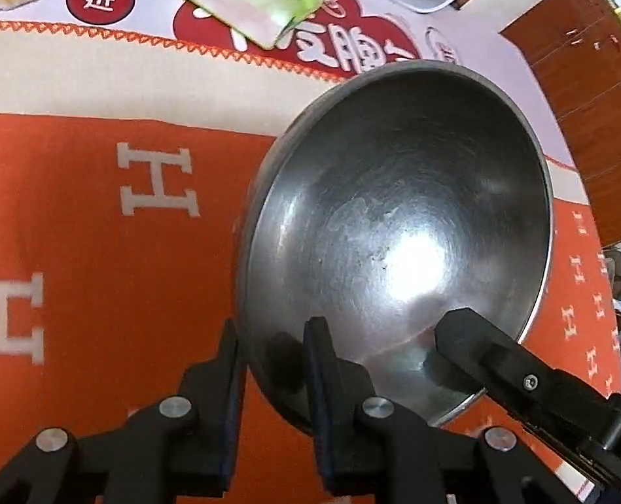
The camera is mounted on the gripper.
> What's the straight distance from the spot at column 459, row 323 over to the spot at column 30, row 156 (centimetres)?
It comes to 22.5 cm.
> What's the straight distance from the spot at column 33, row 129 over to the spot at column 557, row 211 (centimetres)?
It comes to 66.7 cm.
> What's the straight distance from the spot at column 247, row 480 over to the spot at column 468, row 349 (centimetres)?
It comes to 14.7 cm.
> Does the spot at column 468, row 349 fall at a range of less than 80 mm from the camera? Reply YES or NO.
NO.
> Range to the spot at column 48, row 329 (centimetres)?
It's about 16.5 cm away.
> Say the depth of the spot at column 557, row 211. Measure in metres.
I'd say 0.554 m.
